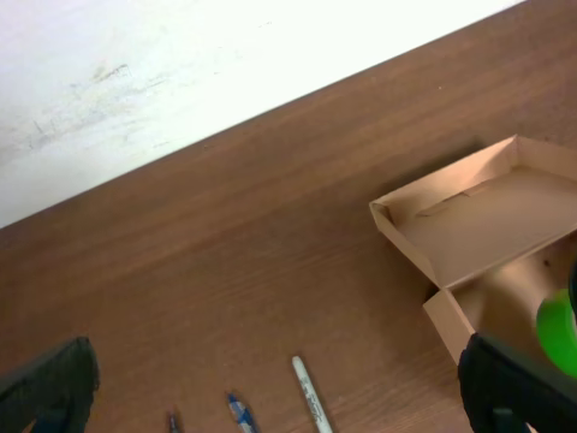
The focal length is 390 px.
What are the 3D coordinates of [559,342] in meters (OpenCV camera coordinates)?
(0.239, 0.111, 0.345)

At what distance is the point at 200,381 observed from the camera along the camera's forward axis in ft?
1.489

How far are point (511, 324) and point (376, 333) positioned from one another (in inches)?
5.73

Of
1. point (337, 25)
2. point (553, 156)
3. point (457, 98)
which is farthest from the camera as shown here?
point (457, 98)

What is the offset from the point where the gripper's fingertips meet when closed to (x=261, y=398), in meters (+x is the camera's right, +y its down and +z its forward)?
(-0.028, 0.172, 0.343)

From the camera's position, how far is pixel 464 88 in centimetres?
54.4

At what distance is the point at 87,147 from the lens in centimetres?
49.9

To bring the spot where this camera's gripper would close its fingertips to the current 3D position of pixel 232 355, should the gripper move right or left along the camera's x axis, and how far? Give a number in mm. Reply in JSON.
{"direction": "left", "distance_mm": 64}

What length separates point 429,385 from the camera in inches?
16.53

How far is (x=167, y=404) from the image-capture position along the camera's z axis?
1.475ft

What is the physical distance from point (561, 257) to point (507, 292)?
0.249 ft

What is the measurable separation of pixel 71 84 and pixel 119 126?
0.085 metres

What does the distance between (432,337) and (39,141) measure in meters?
0.514

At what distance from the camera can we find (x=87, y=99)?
436 mm

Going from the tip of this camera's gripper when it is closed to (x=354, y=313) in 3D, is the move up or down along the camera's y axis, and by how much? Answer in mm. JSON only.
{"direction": "down", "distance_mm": 79}

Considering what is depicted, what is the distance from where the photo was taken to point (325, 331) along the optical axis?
1.494 feet

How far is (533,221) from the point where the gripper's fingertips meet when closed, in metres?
0.376

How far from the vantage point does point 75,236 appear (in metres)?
0.548

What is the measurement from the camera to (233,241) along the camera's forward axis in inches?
20.12

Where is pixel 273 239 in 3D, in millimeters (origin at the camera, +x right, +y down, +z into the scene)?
(-19, 30, 504)

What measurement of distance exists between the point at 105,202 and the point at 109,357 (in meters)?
0.217

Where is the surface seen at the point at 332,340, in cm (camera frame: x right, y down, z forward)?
(5.0, 14.3, 45.0)

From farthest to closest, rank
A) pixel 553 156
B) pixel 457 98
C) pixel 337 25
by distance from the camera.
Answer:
pixel 457 98 → pixel 337 25 → pixel 553 156

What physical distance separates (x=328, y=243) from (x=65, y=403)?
0.422 meters

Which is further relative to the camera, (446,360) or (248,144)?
(248,144)

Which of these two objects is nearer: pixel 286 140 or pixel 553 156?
pixel 553 156

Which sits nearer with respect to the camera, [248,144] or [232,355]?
[232,355]
